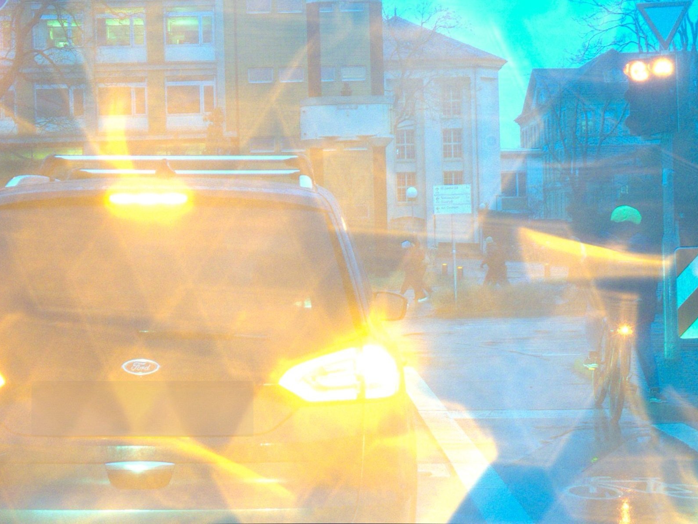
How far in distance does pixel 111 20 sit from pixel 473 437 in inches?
184

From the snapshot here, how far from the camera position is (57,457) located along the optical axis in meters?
4.63

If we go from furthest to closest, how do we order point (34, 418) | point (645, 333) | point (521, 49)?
point (521, 49) → point (645, 333) → point (34, 418)

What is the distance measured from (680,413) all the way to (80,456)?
27.7ft

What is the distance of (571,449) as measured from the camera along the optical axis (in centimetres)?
1249

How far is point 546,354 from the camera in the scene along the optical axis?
12677mm

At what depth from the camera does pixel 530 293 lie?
12.6 m

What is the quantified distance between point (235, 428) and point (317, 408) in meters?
0.28

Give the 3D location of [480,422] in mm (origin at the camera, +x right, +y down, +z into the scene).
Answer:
(1094, 1330, 12477)

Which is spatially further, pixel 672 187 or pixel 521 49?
pixel 521 49

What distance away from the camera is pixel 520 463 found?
1248cm

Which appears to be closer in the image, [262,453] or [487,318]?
[262,453]

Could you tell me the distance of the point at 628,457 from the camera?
12.5m

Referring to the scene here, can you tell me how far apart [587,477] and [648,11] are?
5.32m

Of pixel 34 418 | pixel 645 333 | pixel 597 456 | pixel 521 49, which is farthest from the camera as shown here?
pixel 521 49

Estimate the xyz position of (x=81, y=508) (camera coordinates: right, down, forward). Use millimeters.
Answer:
(-837, 764, 4663)

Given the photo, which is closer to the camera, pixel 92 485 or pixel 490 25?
pixel 92 485

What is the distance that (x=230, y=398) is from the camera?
4704 millimetres

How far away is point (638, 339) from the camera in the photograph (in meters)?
11.7

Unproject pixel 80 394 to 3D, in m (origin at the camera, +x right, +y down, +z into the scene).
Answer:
(-0.84, 0.41, 4.70)

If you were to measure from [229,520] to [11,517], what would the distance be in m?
0.67

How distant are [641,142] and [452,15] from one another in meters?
3.83

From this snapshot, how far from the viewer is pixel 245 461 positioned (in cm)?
471
